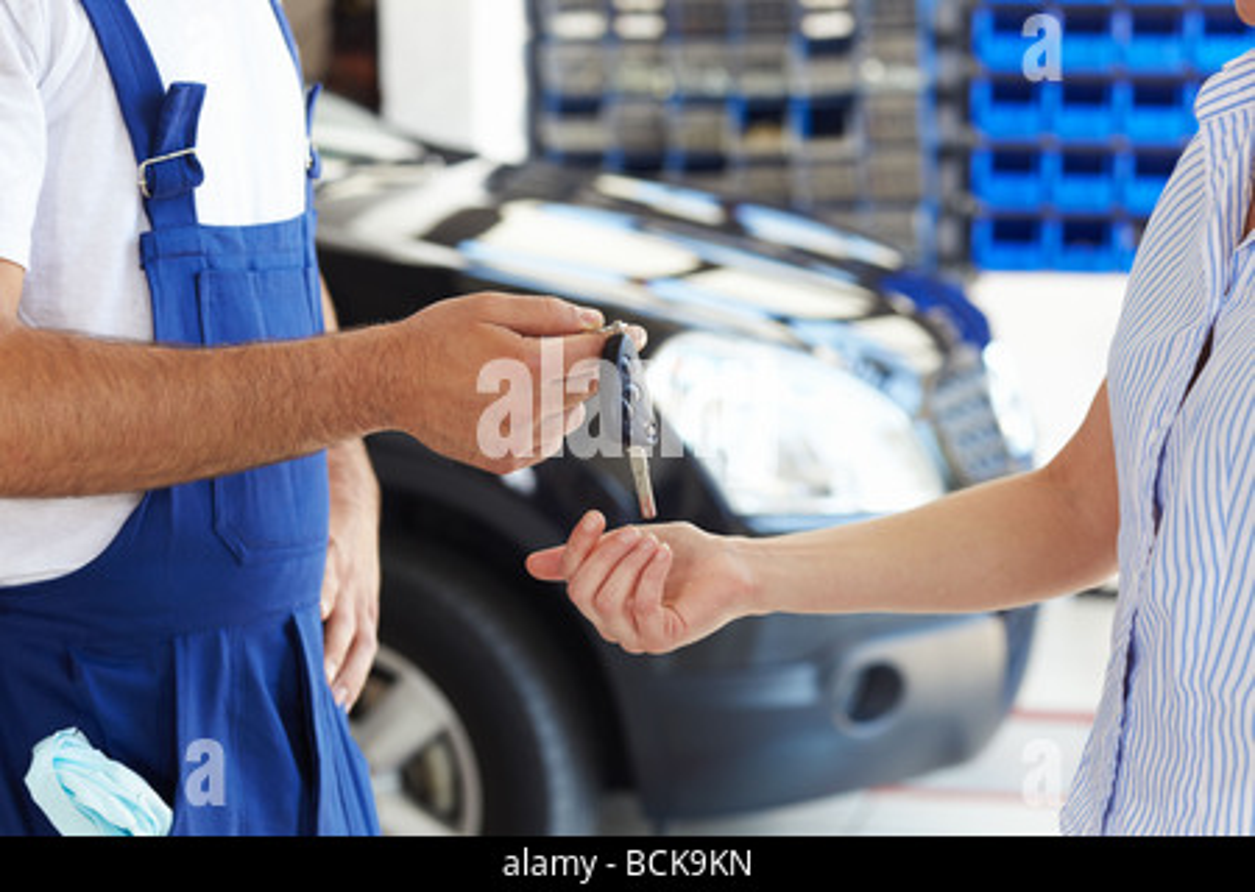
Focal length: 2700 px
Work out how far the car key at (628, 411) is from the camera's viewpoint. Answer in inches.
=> That's 54.0 in.
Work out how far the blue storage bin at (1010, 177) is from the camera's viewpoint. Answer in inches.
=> That's 176.4 in.
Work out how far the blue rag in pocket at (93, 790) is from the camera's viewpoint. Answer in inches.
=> That's 57.9 in.
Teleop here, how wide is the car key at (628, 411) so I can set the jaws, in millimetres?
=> I'd put it at 25 mm.
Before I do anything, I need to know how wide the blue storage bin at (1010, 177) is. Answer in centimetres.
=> Something like 9.9 cm.
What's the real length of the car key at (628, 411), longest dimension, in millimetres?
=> Around 101 mm long.
